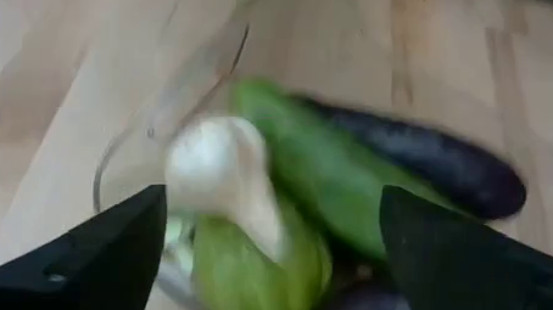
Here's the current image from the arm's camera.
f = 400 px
delta depth the spot at (434, 13) vs the spot at (347, 202)? Answer in millimetres. Leave out the unit.
=> 192
Is the spot at (54, 163) farther from the camera than the spot at (389, 280), or is it the other way around?
=> spot at (54, 163)
whats closer to the camera the spot at (476, 162) or the spot at (157, 145)
=> spot at (476, 162)
How much distance lies between the spot at (434, 13) and the spot at (389, 280), point to point? Answer in millimetres. Leave out the unit.
=> 294
